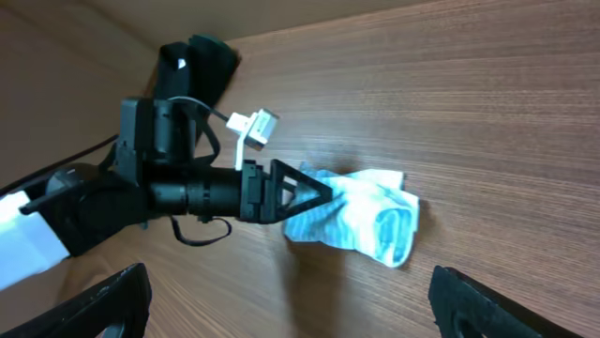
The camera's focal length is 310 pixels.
how about the spot at pixel (67, 274), is it farther than 45 cm from the camera
True or false? True.
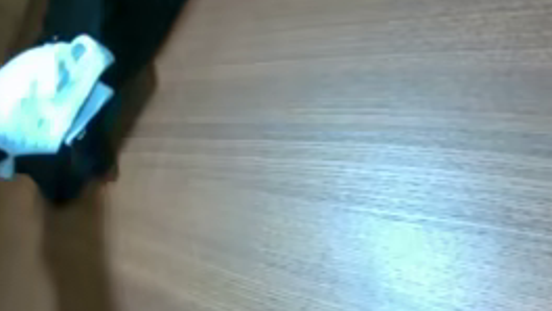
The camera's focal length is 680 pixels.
how about the spot at pixel (86, 272), is it farther than 100 cm from the camera
True or false? False.
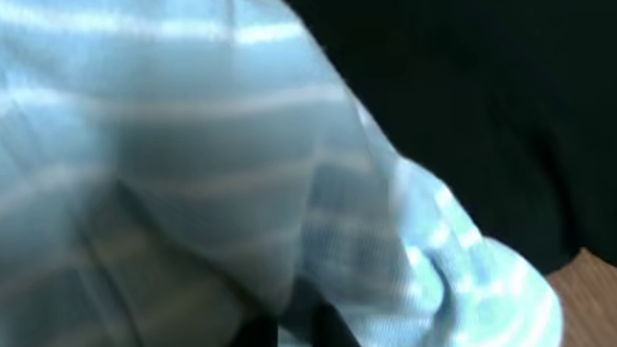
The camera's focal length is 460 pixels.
how about the spot at pixel (27, 202), is it farther than 5 cm from the camera
True or false? True.
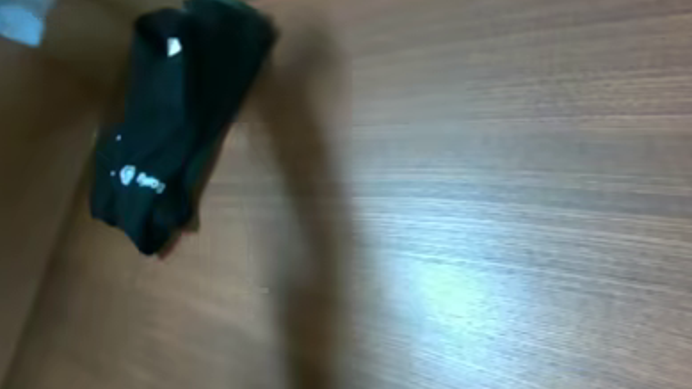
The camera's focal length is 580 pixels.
how about the spot at pixel (587, 86), is it farther than 80 cm from the camera
True or false? False.
